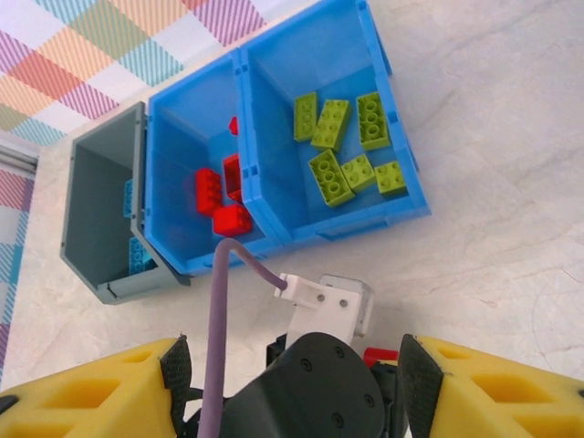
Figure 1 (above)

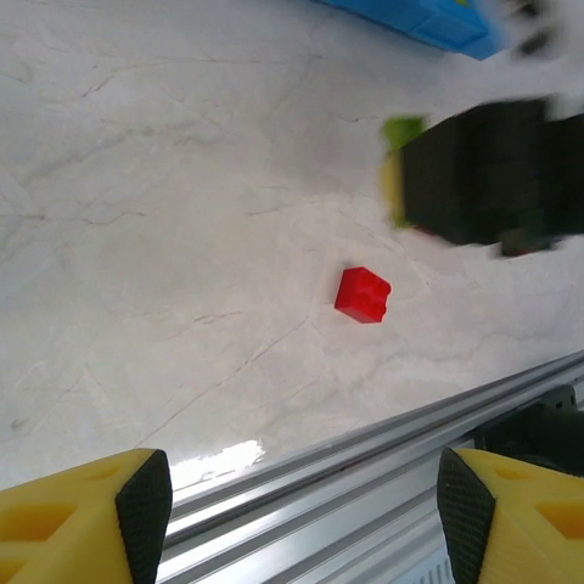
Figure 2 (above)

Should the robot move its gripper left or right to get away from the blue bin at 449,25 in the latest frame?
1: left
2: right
1
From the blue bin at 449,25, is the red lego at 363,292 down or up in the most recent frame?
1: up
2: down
2
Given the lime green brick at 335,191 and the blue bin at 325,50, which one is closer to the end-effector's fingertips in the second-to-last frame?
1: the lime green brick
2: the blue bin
1
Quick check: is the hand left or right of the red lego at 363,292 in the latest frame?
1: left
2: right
1
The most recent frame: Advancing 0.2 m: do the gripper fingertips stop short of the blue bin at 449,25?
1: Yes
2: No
1
